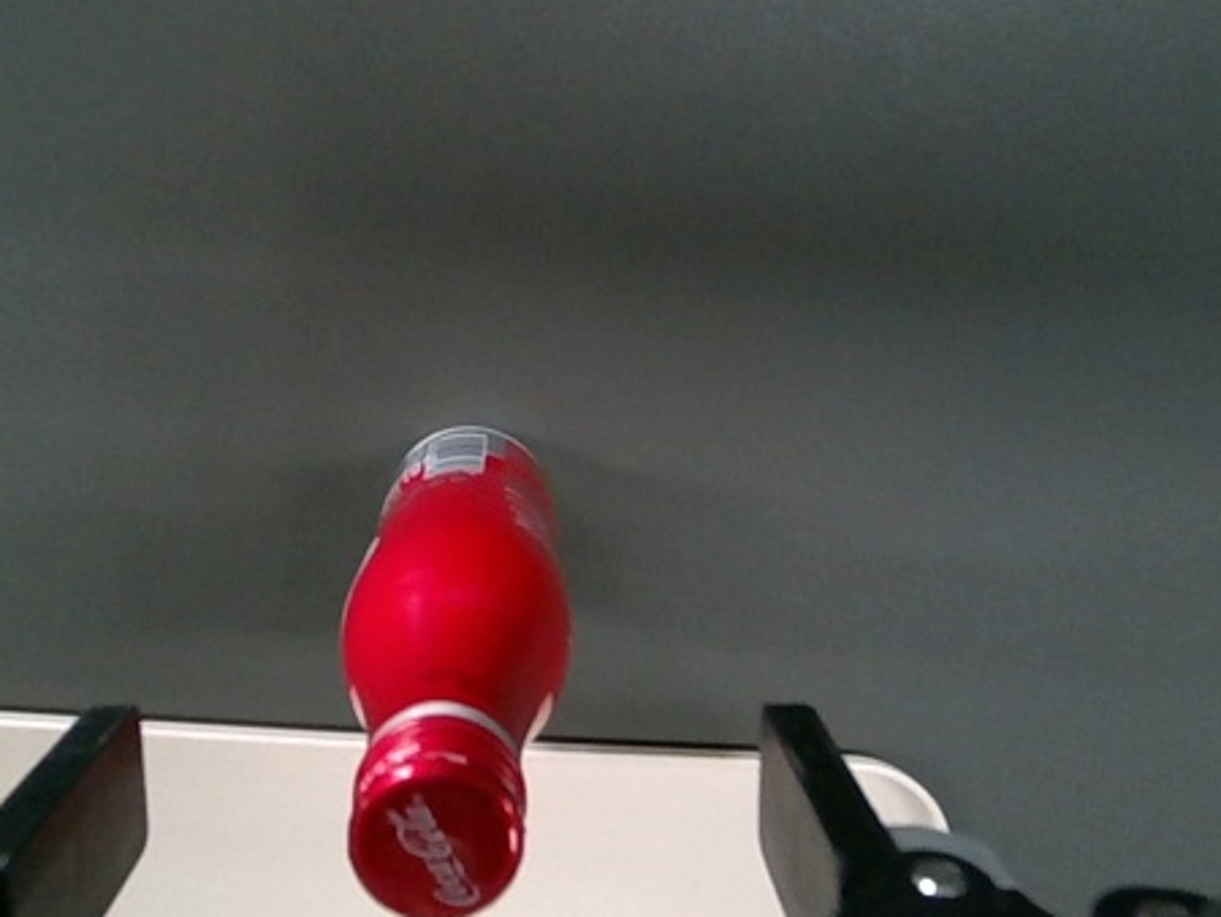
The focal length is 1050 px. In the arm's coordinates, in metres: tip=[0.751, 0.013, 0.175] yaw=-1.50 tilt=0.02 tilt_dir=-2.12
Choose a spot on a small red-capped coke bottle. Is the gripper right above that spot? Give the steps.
Small red-capped coke bottle: pixel (454, 614)
Spot straight below the gripper: (453, 606)
Gap right in the picture ≈ 0.000 m
Gap up in the picture ≈ -0.002 m
Picture right, in the arm's axes = (cos(yaw), sin(yaw)) = (cos(-1.50), sin(-1.50)) = (0.071, -0.997)
Picture up, in the arm's axes = (-sin(yaw), cos(yaw)) = (0.997, 0.071)
Move = gap right · picture right + gap up · picture up = 0.000 · (0.071, -0.997) + (-0.002) · (0.997, 0.071) = (-0.002, 0.000) m
New position = tip + move = (0.751, 0.013) + (-0.002, 0.000) = (0.749, 0.013) m
Length of the move = √((-0.002)² + 0.000²) = 0.002 m
Lined up (within 0.02 m)? 0.002 < 0.02, so yes
